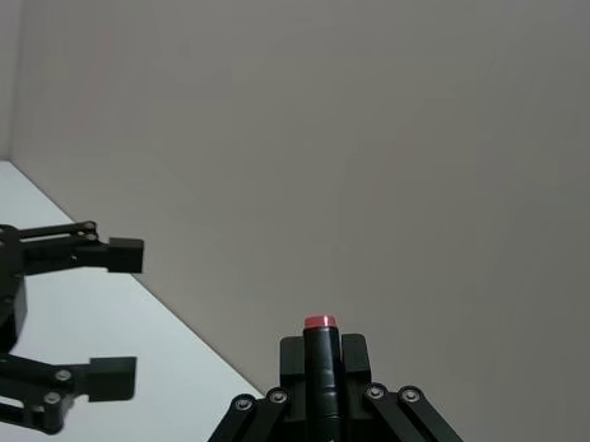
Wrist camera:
(1) Find which of the spot at <97, 389> and the spot at <201, 42> lies farther from the camera.
Solution: the spot at <201, 42>
(2) Which has the lower depth value, the spot at <514, 26> or the spot at <408, 73>?
Solution: the spot at <514, 26>
(3) Who is nearer to the camera, the spot at <13, 233> or the spot at <84, 367>?
Solution: the spot at <84, 367>
(4) What's the camera depth reading for the spot at <525, 289>?
Solution: 29.7 cm
